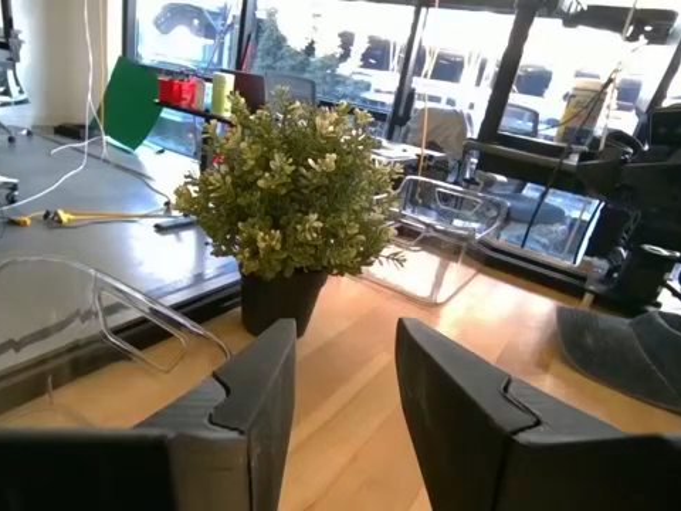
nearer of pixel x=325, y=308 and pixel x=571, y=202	Pixel x=325, y=308.
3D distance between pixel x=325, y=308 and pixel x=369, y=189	186 millimetres.
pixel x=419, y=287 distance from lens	591 millimetres.
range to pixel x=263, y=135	364 millimetres.
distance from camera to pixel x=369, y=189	371 millimetres.
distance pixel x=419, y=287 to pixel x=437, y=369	515 millimetres.
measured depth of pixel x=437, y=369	83 millimetres.
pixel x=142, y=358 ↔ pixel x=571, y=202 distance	1029 millimetres.
